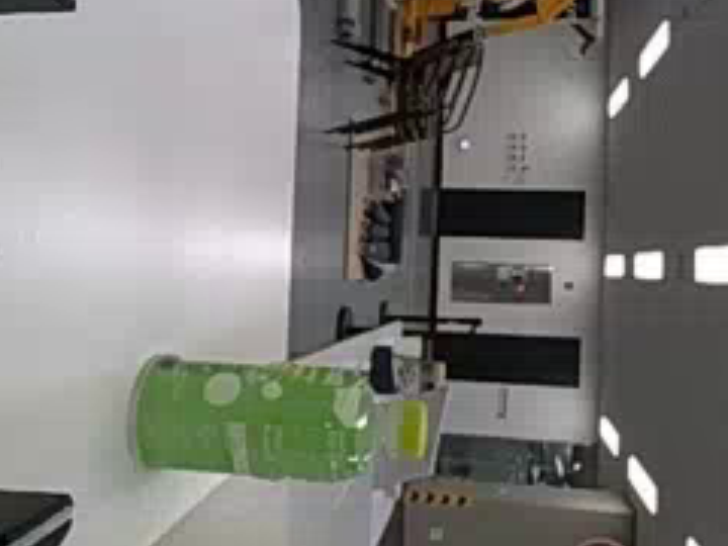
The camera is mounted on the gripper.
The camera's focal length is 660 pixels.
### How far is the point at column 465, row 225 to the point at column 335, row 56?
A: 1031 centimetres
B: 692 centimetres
B

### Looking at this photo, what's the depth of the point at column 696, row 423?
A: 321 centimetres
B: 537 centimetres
B

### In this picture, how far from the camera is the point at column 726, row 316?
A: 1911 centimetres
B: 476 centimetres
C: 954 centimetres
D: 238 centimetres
B

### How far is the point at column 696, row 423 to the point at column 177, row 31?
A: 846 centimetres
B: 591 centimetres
B

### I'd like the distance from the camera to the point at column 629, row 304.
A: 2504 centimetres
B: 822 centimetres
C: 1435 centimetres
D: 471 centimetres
B

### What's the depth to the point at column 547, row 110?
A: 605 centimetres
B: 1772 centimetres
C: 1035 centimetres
C

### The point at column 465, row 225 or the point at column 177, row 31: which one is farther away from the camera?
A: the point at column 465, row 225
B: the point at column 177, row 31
A

